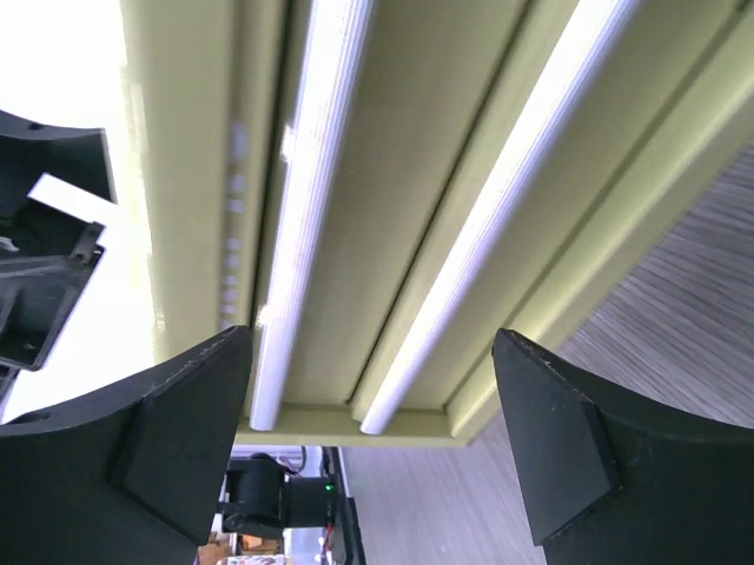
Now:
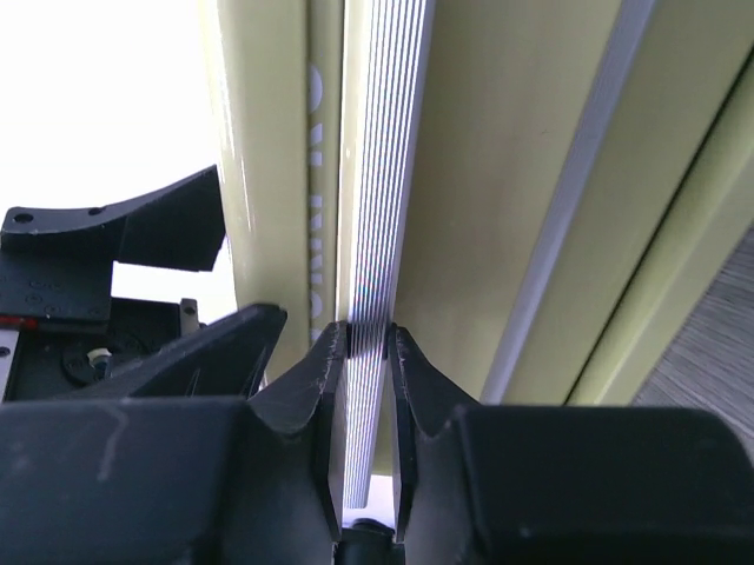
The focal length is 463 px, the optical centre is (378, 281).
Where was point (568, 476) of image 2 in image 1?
on the gripper
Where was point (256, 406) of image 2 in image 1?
on the gripper
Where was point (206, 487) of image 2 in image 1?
on the gripper
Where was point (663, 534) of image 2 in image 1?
on the gripper
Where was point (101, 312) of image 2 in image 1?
moved
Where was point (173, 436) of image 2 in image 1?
on the gripper
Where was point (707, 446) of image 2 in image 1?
on the gripper
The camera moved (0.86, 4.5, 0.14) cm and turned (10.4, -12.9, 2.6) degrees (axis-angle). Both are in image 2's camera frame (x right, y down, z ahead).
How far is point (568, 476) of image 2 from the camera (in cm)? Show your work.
In image 1: it moves with the camera, so can't triangulate
Depth ~ 3.1 cm
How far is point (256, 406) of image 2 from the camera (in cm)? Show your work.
In image 1: it moves with the camera, so can't triangulate
Depth ~ 8.1 cm
